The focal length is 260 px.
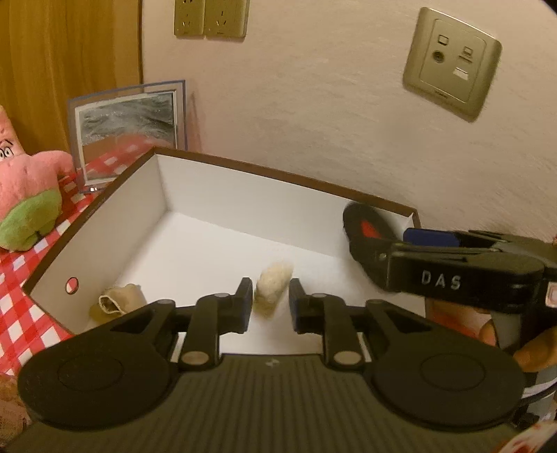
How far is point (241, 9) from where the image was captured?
256 mm

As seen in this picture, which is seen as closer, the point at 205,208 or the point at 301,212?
the point at 301,212

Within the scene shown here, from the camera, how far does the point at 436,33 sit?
0.15m

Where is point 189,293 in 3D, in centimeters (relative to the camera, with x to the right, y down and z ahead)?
(-10.0, 8.8, 29.6)

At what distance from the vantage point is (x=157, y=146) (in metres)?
0.31

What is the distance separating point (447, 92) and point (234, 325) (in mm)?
257

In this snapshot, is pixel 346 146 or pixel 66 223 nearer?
pixel 346 146

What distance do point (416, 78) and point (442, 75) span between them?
0.03m

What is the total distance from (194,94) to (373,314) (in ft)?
1.45

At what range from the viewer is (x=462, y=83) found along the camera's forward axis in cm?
16.6

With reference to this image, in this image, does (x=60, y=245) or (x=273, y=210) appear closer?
(x=60, y=245)

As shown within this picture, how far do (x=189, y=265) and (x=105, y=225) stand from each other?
0.12 meters

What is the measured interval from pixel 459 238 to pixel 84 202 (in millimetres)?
534

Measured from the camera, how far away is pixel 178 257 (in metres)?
0.33

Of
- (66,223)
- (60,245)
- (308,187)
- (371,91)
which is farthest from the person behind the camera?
(66,223)

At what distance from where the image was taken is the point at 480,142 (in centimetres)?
18.5

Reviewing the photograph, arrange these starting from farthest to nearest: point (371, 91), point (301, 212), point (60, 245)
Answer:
point (301, 212) > point (371, 91) > point (60, 245)

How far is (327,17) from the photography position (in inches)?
8.39

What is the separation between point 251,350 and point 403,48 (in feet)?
1.14

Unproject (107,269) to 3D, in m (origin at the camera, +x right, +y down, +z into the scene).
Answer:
(-0.199, 0.058, 0.264)

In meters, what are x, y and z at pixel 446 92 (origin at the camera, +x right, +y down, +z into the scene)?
(0.164, -0.121, 0.182)

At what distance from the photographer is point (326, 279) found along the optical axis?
328mm

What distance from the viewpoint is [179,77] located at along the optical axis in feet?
1.31
